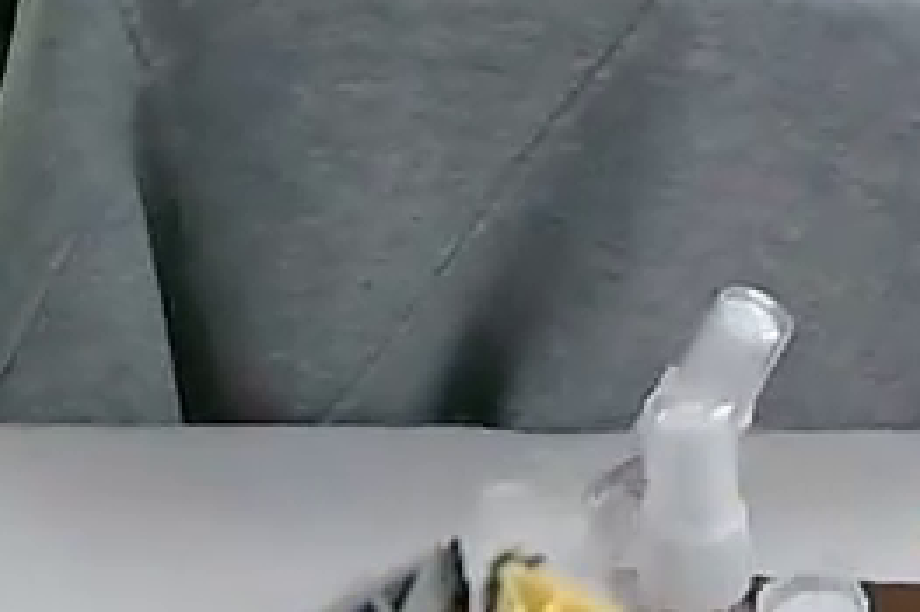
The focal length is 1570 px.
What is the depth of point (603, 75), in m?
0.52
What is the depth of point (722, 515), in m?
0.30
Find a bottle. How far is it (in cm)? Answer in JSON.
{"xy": [690, 550], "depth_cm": 29.9}
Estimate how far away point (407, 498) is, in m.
0.52
